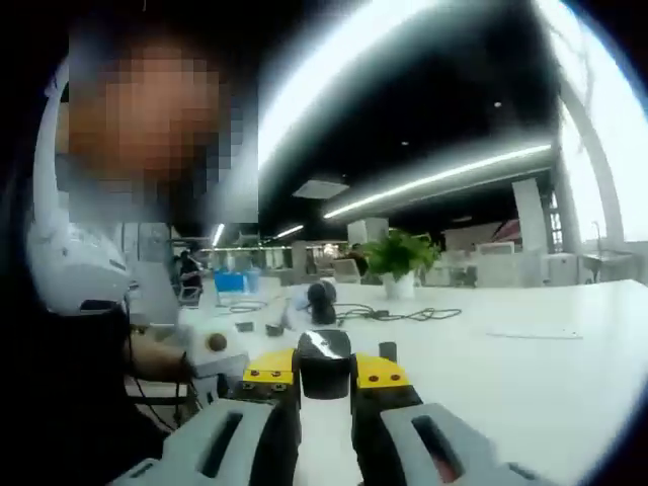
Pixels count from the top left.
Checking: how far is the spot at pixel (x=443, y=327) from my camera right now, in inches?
Close to 19.6 inches.
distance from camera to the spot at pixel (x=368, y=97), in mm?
It's 1920 millimetres away.
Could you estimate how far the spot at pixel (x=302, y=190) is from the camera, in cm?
That's 416.1 centimetres.
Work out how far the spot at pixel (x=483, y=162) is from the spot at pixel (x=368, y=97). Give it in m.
Close to 2.409 metres.
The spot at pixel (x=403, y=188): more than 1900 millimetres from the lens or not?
yes
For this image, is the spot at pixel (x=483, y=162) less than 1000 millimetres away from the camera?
no
